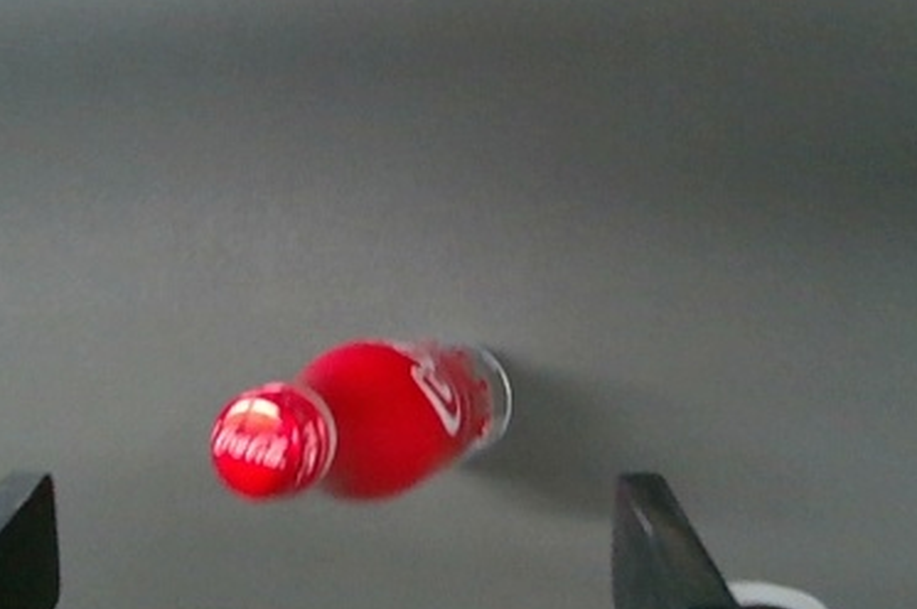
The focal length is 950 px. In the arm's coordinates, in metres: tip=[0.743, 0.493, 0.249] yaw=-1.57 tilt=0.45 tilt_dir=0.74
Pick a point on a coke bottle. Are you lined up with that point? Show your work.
Coke bottle: at (377, 416)
Going straight down, the gripper lands at: (556, 405)
Offset right in the image ≈ -0.030 m
Offset up in the image ≈ 0.005 m
Image right, in the arm's axes = (cos(yaw), sin(yaw)) = (cos(-1.57), sin(-1.57)) = (0.001, -1.000)
Image up, in the arm's axes = (-sin(yaw), cos(yaw)) = (1.000, 0.001)
Move = offset right × image right + offset up × image up = -0.030 × (0.001, -1.000) + 0.005 × (1.000, 0.001) = (0.005, 0.030) m
New position = tip + move = (0.743, 0.493) + (0.005, 0.030) = (0.748, 0.523) m
Distance to move = √(0.005² + 0.030²) = 0.030 m
Lined up (within 0.02 m)? 0.030 ≥ 0.02, so no
